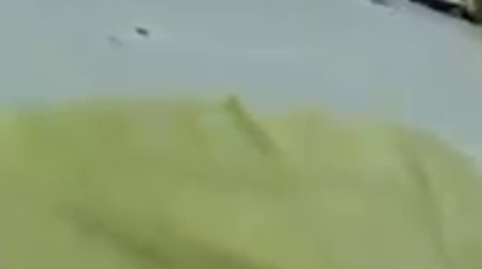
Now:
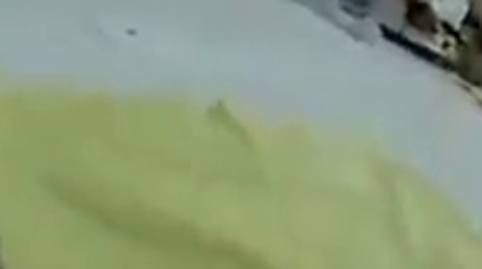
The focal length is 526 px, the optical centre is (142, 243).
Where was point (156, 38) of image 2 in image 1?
[166, 32]
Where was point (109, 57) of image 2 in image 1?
[118, 61]
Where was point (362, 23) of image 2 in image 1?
out of view
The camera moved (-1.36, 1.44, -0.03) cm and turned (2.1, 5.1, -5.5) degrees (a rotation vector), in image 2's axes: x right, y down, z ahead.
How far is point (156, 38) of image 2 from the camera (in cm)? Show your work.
In image 1: (166, 32)
Lens distortion: too large to triangulate
Estimated depth ≈ 43.2 cm
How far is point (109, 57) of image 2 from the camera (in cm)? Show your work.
In image 1: (118, 61)
Lens distortion: too large to triangulate
Estimated depth ≈ 35.6 cm
